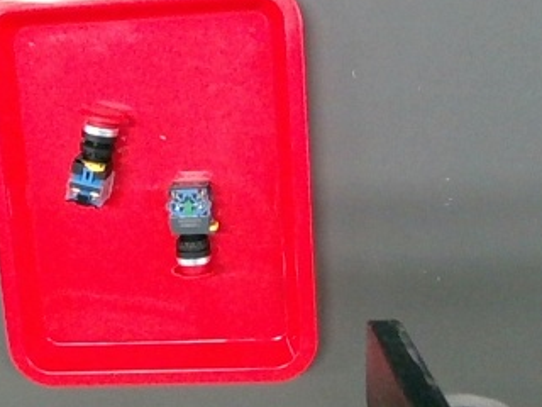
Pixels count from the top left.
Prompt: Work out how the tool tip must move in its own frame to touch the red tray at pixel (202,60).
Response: 0.5 cm to the left, 7.6 cm up and 38.9 cm forward

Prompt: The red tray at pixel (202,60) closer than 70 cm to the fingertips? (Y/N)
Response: Y

